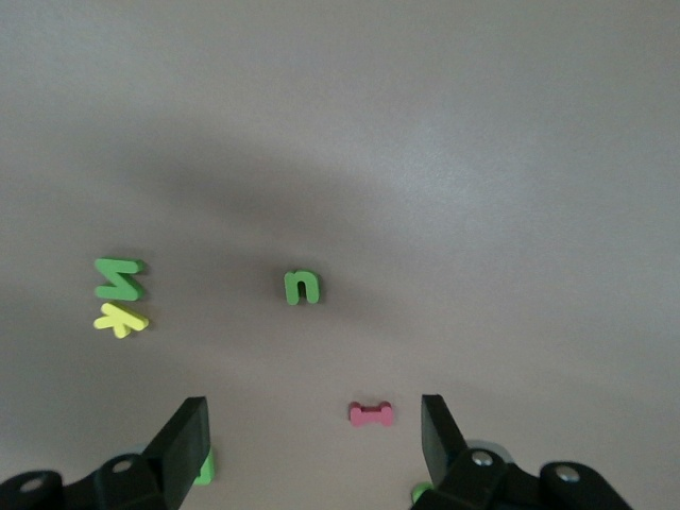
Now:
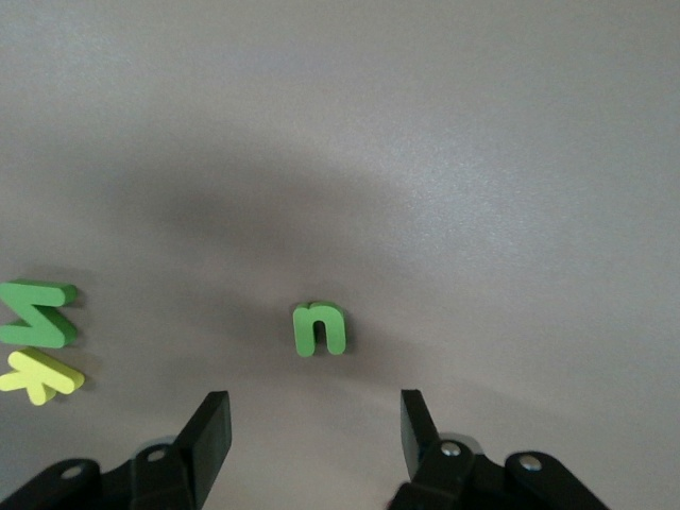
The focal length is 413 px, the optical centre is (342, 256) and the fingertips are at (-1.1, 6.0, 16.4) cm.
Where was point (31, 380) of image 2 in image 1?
[116, 322]
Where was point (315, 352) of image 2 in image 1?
[298, 302]
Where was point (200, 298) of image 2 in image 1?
[223, 266]
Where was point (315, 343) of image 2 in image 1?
[299, 296]
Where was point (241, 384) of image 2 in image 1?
[252, 323]
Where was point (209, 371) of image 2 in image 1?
[231, 315]
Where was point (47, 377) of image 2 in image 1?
[126, 320]
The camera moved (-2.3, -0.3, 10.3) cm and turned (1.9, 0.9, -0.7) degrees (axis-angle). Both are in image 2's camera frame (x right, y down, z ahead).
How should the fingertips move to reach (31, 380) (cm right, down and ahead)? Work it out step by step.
Same point in image 1: (116, 322)
Lens distortion: small
Corrected for the turn = (116, 322) rotated by (-1.9, -0.9, 0.7) degrees = (105, 334)
Shift in x = 105 - 31 = 74 px
Pixels from centre = 105 - 342 = -237 px
Depth = (focal length * move right - pixels from centre * move ahead) / shift = (413 * (-2.3) - (-237) * 10.3) / 74 = (-949.9 - (-2441.1)) / 74 = 1491.2 / 74 = 20.2 cm
Right of the camera ~ -15.4 cm
Down from the camera ~ 6.1 cm
Offset = (right, down, depth) - fingertips = (-15.4, 6.1, 20.2) - (-1.1, 6.0, 16.4) = (-14.3, 0.1, 3.8) cm
Between the fingers? no
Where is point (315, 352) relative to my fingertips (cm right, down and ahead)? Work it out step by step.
Same point in image 1: (298, 302)
Lens distortion: small
Corrected for the turn = (298, 302) rotated by (-1.9, -0.9, 0.7) degrees = (291, 315)
Shift in y = 315 - 352 = -37 px
Pixels from centre = 315 - 256 = 59 px
Depth = (focal length * move down - pixels from centre * move ahead) / shift = (413 * (-0.3) - 59 * 10.3) / (-37) = (-123.9 - 607.7) / (-37) = -731.6 / (-37) = 19.8 cm
Right of the camera = (x - centre x) * depth / focal length = (315 - 342) * 19.8 / 413 = -1.3 cm
Down from the camera = (y - centre y) * depth / focal length = (352 - 256) * 19.8 / 413 = 4.6 cm
Offset = (right, down, depth) - fingertips = (-1.3, 4.6, 19.8) - (-1.1, 6.0, 16.4) = (-0.2, -1.4, 3.4) cm
Between the fingers? no
